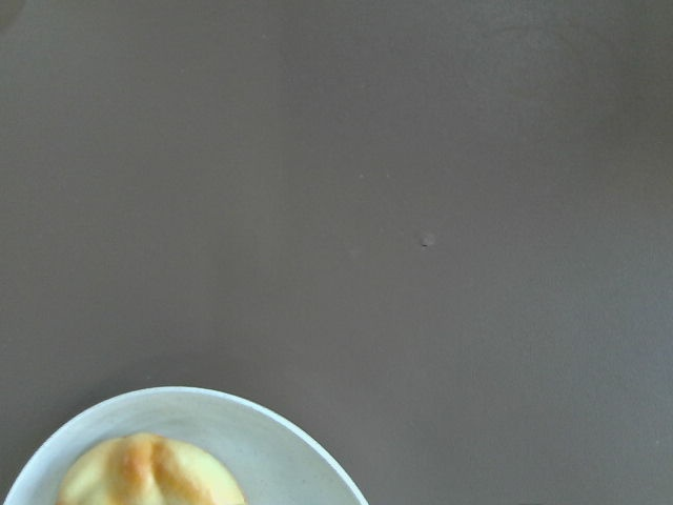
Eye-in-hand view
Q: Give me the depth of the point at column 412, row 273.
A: 23.2 cm
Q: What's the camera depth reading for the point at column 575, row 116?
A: 22.4 cm
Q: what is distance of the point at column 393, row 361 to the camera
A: 23.0 cm
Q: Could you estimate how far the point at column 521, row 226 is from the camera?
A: 22.5 cm
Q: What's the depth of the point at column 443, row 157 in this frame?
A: 23.4 cm
